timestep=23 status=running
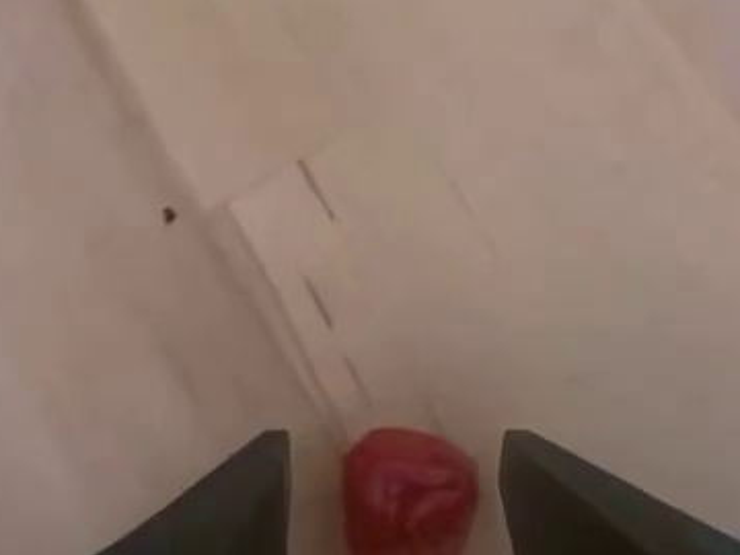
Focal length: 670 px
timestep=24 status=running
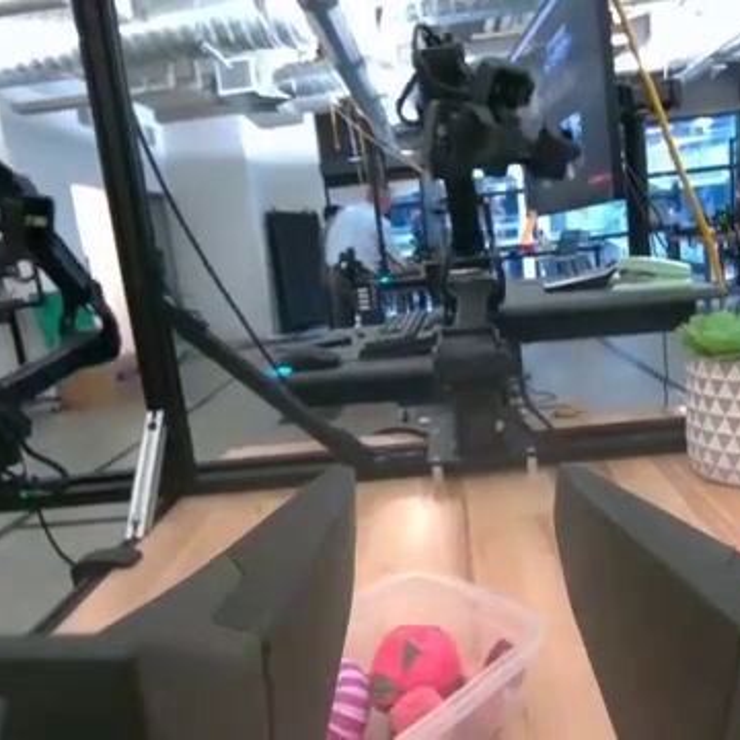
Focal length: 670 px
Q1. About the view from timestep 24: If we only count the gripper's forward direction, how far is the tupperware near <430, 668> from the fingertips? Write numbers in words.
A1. seven inches

